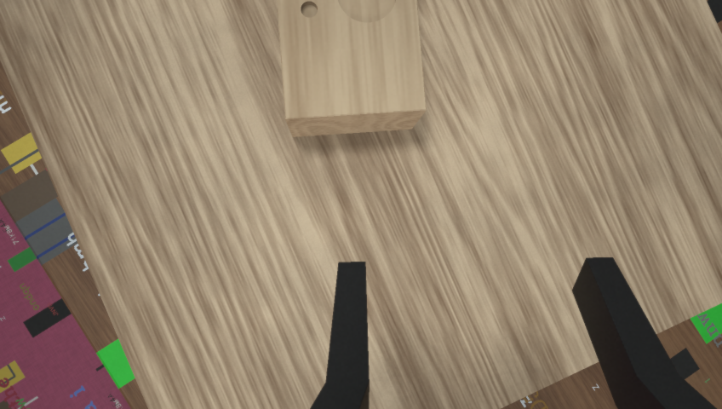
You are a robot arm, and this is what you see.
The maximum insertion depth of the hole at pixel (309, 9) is 0.4 cm.
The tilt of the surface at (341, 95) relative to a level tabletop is 0°.
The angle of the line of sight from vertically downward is 4°.
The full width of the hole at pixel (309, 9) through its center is 0.8 cm.
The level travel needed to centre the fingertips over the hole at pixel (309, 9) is 12.6 cm.
